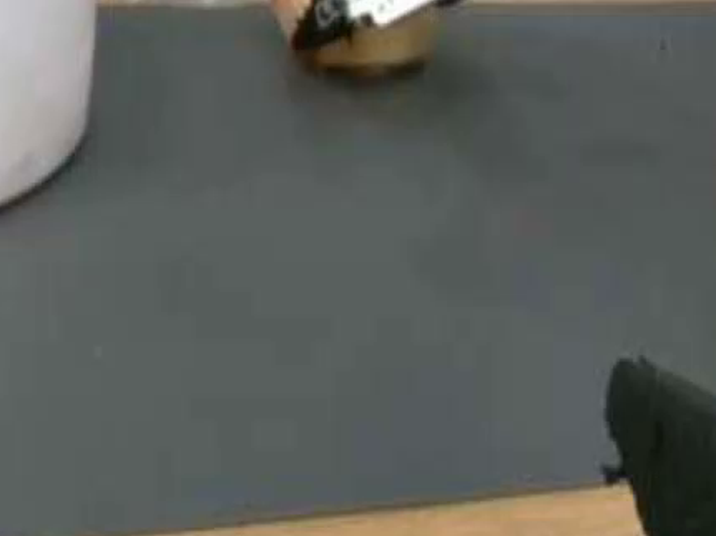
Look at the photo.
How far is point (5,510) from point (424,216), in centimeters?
19.1 centimeters

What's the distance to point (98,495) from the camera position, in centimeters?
19.2 centimeters

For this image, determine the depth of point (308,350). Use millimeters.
249 millimeters

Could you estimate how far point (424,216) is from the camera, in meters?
0.328 meters

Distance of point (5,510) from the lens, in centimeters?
18.3 centimeters

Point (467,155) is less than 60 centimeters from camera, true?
yes

